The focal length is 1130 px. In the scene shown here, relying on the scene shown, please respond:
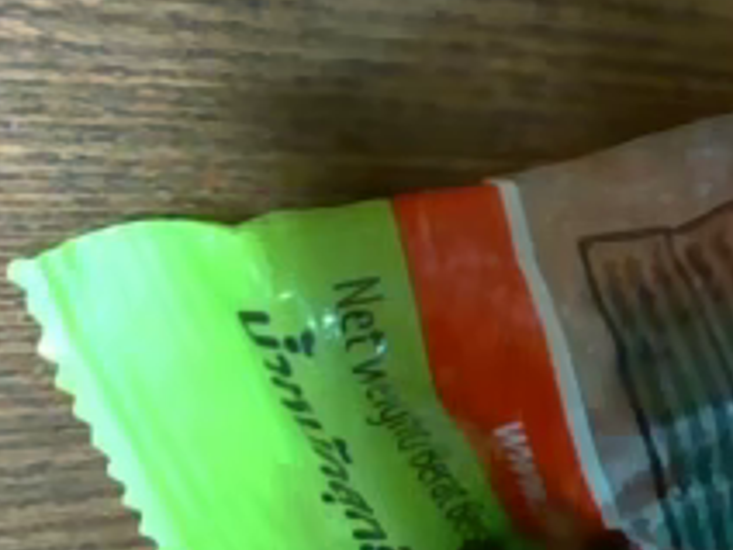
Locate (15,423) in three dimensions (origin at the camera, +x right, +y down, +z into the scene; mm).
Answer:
(-25, 11, 90)

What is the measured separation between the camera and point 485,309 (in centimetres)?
8.4

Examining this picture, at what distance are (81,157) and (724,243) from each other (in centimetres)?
4.8

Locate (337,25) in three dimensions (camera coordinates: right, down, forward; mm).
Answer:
(-2, -19, 87)

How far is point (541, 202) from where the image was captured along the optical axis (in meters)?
0.09

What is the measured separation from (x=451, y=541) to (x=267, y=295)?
0.92 inches

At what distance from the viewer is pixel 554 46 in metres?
0.09

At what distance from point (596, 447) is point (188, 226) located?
0.04 meters

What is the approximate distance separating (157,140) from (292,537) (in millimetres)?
32

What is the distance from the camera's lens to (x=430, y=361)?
8.5cm

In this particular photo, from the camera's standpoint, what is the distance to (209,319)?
0.09 meters

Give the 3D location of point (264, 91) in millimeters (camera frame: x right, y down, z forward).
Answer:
(-7, -14, 87)

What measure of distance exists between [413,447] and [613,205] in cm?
2.4

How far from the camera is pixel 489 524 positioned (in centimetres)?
8.7

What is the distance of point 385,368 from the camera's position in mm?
86

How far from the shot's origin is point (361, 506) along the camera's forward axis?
0.288 ft

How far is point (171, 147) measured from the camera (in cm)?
8.6
